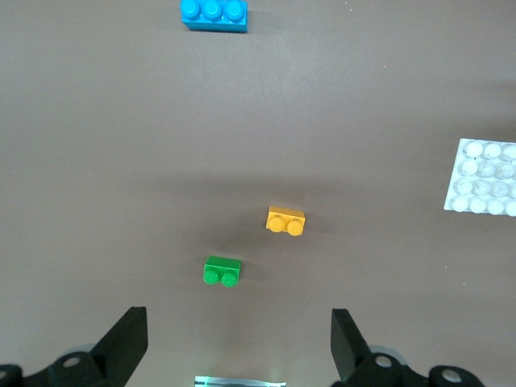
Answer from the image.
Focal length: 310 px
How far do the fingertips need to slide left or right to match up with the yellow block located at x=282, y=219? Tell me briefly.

About 0.046 m to the right, I think.

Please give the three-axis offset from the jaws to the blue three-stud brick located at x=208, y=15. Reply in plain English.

Roughly 0.065 m to the left, 0.295 m up and 0.305 m forward.

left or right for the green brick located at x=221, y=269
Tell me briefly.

Going by the photo, left.

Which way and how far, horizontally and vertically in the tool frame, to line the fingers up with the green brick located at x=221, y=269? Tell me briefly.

Move 0.060 m to the left and 0.100 m down.

